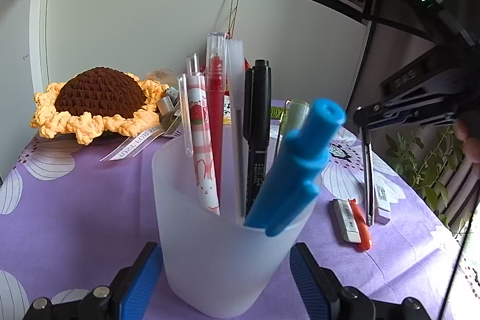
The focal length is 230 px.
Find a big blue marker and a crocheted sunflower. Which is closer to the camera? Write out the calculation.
Big blue marker: at (296, 164), depth ≈ 5.6 cm
Crocheted sunflower: at (98, 104), depth ≈ 22.6 cm
Compare the depths: 5.6 < 22.6
Closer: big blue marker
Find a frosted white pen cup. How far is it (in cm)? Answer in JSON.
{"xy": [225, 242], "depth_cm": 8.3}
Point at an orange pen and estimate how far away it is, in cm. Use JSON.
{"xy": [362, 231], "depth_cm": 19.3}
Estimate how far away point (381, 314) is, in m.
0.06
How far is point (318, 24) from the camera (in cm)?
56.3
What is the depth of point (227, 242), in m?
0.08
